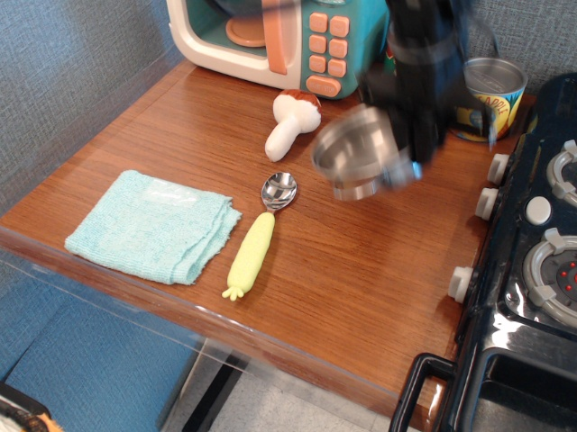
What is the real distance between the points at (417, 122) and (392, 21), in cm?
8.6
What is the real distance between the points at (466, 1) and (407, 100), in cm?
7.2
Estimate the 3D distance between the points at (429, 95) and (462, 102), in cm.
2.3
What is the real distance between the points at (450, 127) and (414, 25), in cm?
8.2
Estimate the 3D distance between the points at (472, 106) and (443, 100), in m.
0.020
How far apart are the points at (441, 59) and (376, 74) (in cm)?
5.8
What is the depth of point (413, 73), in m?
0.345
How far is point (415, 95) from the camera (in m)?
0.359
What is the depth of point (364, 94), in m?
0.403
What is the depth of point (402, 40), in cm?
33.1
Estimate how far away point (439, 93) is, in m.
0.358
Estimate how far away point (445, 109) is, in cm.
35.4
